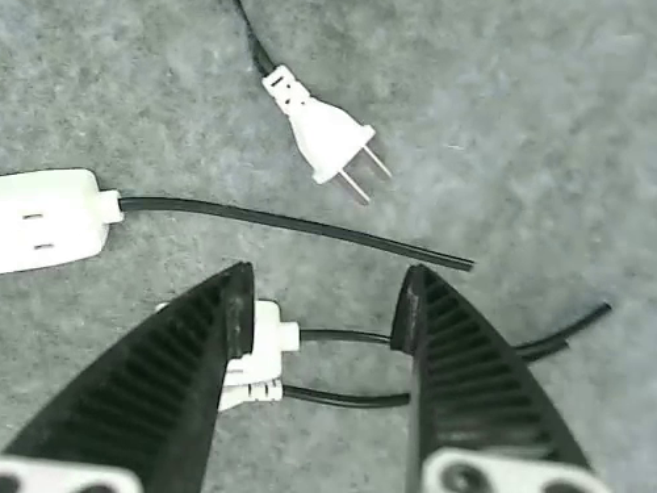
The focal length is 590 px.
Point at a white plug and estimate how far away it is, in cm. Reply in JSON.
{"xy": [22, 221], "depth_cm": 19.5}
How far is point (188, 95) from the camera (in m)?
0.20
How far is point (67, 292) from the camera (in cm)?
23.1
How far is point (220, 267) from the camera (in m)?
0.23
